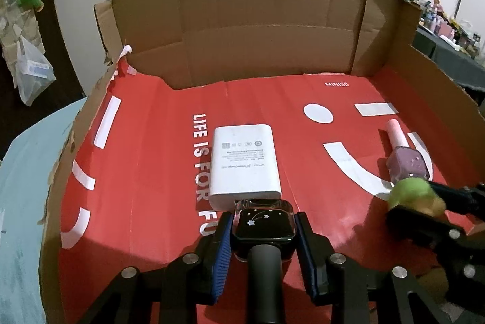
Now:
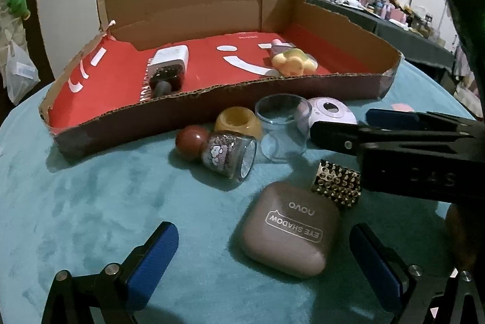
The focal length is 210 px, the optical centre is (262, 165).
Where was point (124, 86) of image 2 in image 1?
[163, 198]
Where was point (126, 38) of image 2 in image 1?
[152, 70]
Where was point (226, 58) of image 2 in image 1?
[328, 149]
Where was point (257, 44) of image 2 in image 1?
[354, 105]
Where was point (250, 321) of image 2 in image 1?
out of view
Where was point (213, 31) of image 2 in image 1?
[287, 68]
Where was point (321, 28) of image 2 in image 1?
[433, 97]
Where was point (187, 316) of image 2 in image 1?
out of view
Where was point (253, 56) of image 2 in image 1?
[361, 142]
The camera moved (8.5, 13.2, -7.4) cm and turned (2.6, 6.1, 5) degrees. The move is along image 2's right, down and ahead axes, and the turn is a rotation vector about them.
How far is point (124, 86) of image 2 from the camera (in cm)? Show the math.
Same point in image 1: (163, 198)
Lens distortion: too large to triangulate
Estimated depth ≈ 20.1 cm
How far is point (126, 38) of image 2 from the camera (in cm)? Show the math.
Same point in image 1: (152, 70)
Lens distortion: too large to triangulate
Estimated depth ≈ 25.7 cm
